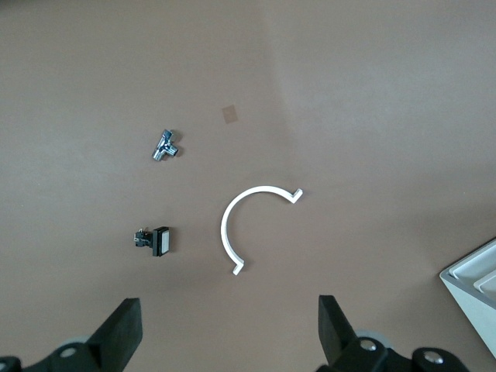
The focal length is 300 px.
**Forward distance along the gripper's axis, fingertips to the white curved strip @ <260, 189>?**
393 mm

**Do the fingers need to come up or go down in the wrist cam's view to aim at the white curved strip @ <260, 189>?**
up

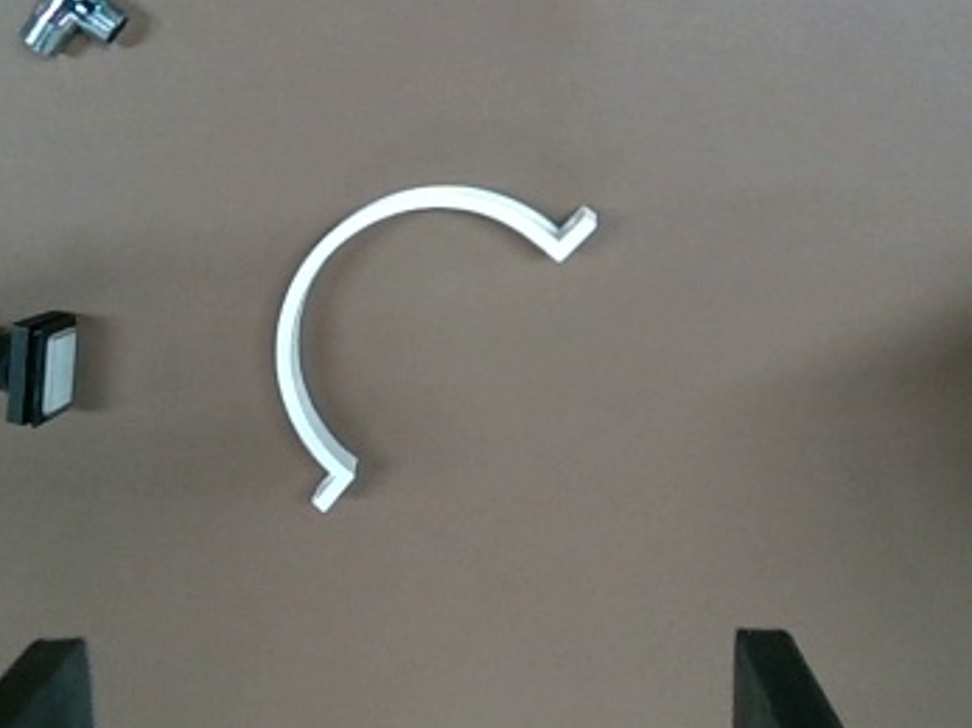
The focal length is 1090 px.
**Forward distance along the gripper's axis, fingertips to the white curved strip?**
357 mm

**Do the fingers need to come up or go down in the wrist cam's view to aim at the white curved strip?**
up

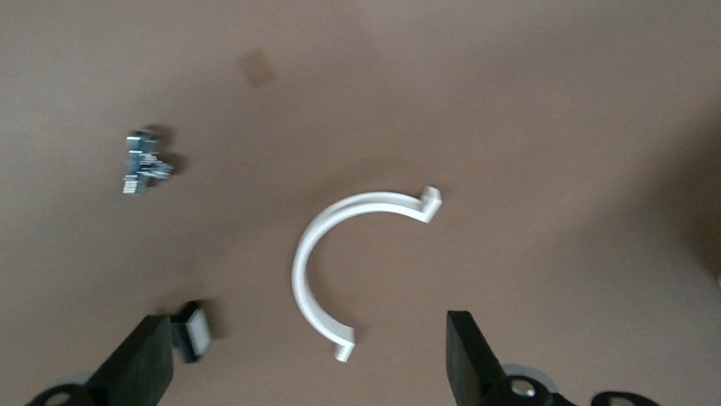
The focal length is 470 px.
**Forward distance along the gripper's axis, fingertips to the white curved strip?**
256 mm

